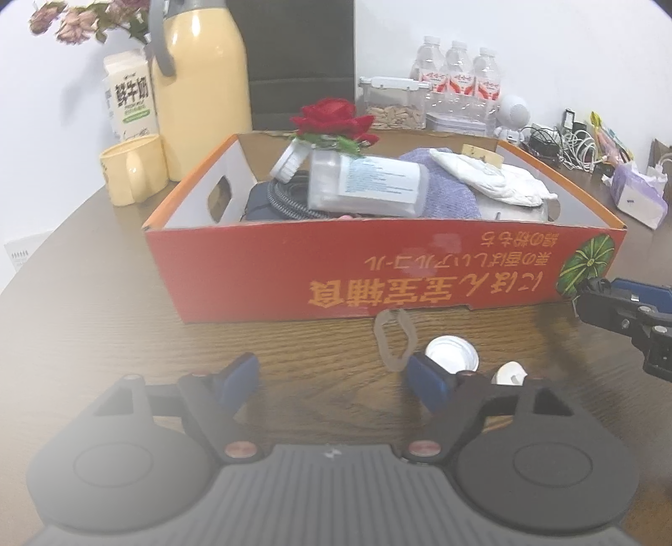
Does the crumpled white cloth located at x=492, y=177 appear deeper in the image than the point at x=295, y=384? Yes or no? yes
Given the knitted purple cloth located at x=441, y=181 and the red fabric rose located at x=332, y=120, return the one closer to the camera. the red fabric rose
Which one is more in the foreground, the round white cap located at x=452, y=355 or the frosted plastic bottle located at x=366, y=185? the round white cap
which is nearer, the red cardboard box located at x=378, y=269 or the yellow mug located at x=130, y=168 the red cardboard box
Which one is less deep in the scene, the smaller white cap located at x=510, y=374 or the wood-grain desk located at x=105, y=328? the smaller white cap
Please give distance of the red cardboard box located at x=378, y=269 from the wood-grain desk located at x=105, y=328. 195 millimeters
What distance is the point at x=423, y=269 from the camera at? 165 millimeters
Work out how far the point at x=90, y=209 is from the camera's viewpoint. 357 millimeters
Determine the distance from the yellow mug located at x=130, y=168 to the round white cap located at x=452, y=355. 376 millimeters
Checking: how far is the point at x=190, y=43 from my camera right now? 276 millimeters
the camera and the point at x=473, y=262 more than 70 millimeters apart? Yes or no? yes
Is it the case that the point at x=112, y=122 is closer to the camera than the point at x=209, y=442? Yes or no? no
